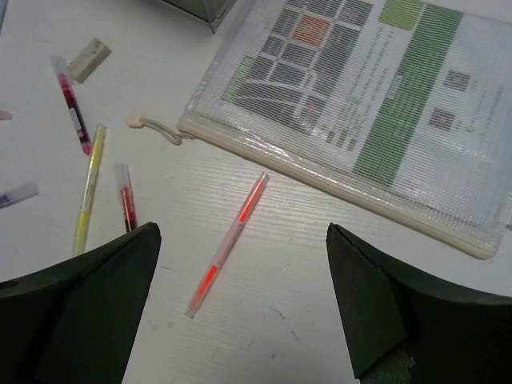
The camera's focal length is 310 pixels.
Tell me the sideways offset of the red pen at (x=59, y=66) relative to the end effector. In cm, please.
left: 24.0
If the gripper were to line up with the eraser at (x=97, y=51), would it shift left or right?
left
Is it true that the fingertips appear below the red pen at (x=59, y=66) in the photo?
Yes
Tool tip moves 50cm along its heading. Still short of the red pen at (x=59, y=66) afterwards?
No
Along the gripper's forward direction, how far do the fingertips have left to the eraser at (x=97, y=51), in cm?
28.5
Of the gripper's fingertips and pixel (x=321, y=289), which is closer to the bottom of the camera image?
Pixel (x=321, y=289)
